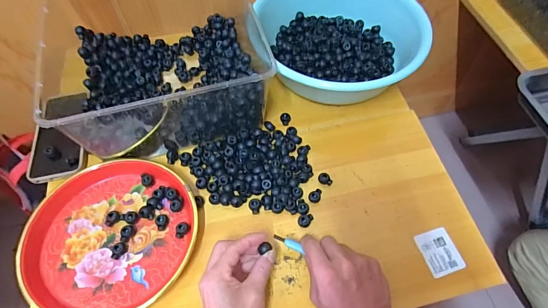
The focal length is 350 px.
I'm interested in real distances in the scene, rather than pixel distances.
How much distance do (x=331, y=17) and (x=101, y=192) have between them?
1.647 feet

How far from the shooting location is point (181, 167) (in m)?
0.535

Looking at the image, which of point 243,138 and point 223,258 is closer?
point 223,258

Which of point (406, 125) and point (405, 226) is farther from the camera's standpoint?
point (406, 125)

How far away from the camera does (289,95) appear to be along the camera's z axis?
601mm

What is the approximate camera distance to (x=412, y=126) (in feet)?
1.838

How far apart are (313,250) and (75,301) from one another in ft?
0.981

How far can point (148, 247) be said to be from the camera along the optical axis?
1.561 feet

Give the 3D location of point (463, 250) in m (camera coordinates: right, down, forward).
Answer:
(0.260, 0.132, 0.462)

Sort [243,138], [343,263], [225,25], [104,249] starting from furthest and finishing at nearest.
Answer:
[225,25]
[243,138]
[104,249]
[343,263]

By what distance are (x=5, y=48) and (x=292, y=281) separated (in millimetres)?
632

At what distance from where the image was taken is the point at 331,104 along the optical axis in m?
0.581

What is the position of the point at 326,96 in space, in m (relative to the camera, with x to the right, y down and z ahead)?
(0.088, -0.097, 0.577)

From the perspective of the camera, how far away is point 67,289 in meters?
0.447

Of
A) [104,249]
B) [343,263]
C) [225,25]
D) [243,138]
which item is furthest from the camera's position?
[225,25]

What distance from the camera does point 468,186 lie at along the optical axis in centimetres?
101.7

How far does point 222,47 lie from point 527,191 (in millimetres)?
927

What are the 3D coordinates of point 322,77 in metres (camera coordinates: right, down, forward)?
(0.084, -0.131, 0.588)

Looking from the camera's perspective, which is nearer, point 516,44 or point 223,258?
point 223,258

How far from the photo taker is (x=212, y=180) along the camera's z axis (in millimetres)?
516

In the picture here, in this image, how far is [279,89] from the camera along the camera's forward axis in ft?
1.990

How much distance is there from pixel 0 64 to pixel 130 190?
1.245 feet

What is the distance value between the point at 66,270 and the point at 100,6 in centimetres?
43.2
